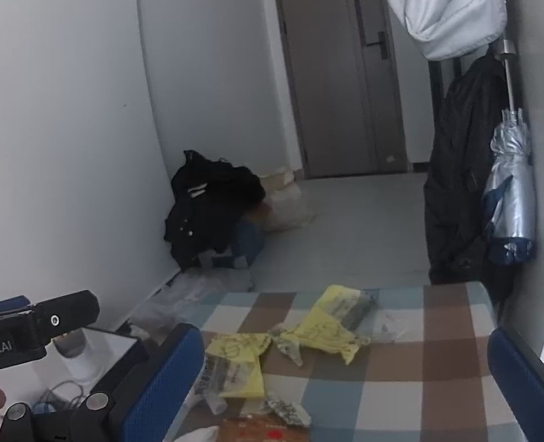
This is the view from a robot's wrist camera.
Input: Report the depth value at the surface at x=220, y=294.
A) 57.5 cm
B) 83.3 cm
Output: A)
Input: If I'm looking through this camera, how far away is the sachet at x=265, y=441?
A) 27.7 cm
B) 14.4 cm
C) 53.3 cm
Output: A)
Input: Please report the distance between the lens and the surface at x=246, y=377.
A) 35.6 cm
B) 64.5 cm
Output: A)
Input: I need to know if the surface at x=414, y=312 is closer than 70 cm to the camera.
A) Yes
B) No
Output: A)
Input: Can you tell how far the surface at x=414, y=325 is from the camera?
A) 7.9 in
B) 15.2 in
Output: B)
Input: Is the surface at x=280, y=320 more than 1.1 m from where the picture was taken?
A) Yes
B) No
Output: B)
